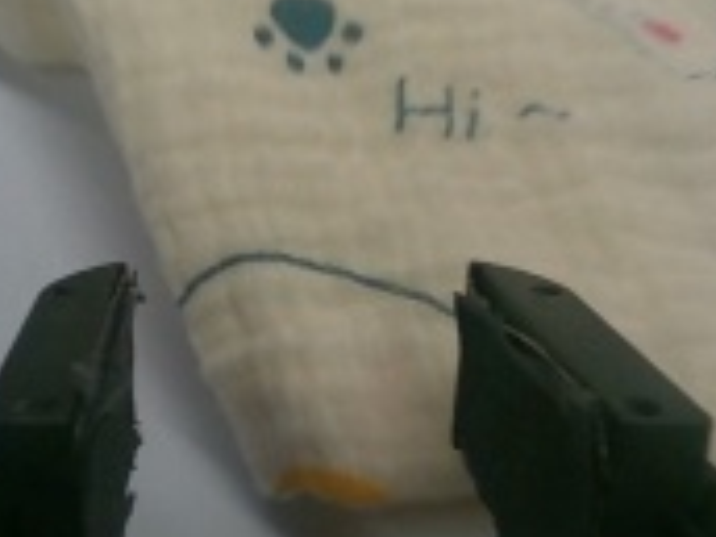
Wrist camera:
**I need to know which is nearer the camera, pixel <14, 193> or pixel <647, 455>. Reply in plain English.**
Pixel <647, 455> is nearer the lens.

**From this vantage point, how far off is the cloth located at <505, 77>? Reply in plain English.**
Around 162 mm.

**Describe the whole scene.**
A cream cloth with a crinkled texture lies on a plain, pale surface, and the image is somewhat blurry. The cloth is printed with a dark teal paw print, the word "Hi" followed by a squiggle, a curved dark line and a patch of orange-yellow at its lower edge. Two dark gripper fingers reach in from the lower left and lower right.

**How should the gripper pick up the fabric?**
Pinch a loose edge or fold gently between the fingers and lift slowly so it doesn't snag.

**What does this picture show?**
A close-up of a printed, cream-colored cloth on a pale surface, with two dark gripper fingers in front of it.

**How far away from the viewer does pixel <264, 414> sit? Reply in plain English.**
Somewhere near 118 mm.

